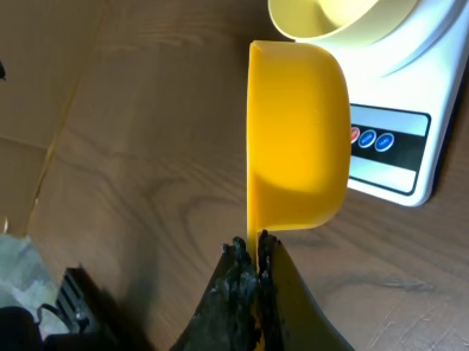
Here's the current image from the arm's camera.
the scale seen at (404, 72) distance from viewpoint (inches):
10.5
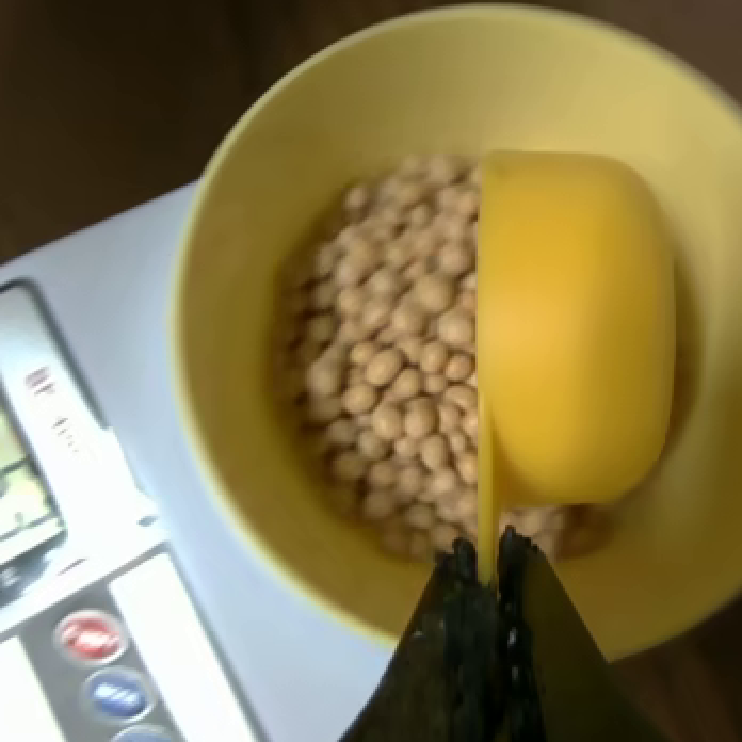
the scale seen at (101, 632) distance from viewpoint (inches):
6.2
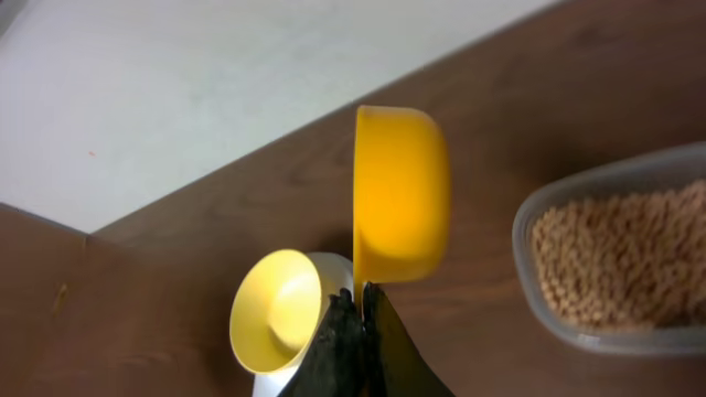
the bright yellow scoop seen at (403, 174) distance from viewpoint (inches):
4.0
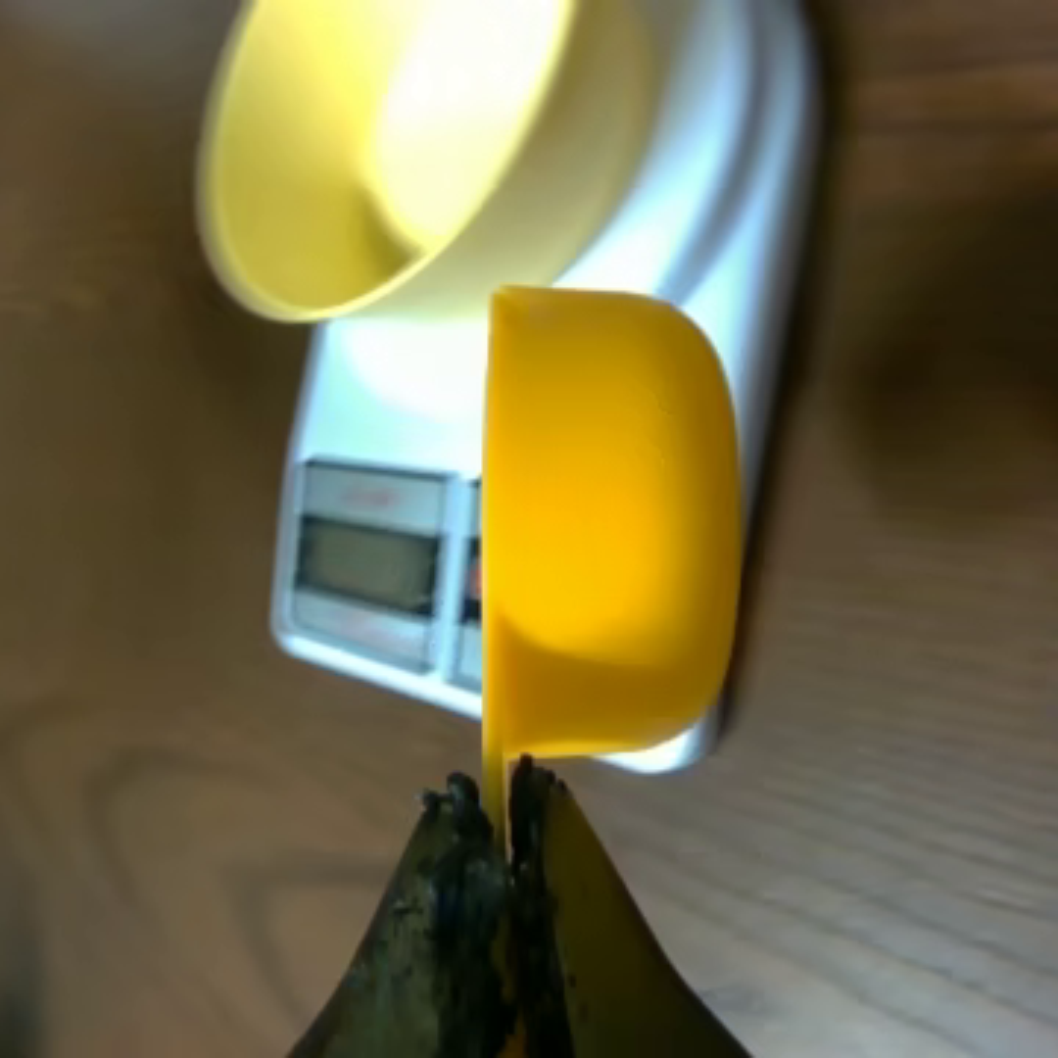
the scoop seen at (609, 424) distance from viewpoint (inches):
4.1
